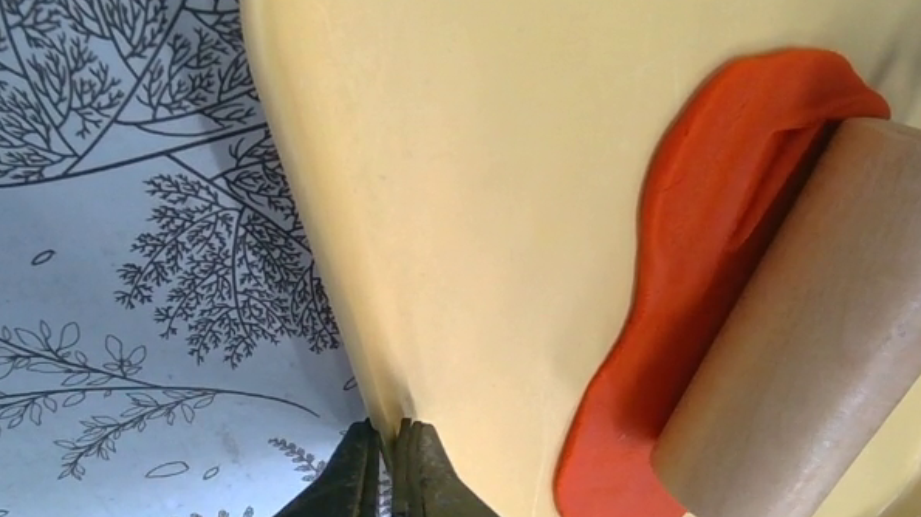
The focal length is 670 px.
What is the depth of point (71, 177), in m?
0.101
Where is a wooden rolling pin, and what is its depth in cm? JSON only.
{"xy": [915, 215], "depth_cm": 13.0}
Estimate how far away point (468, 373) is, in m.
0.154
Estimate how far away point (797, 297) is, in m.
0.147
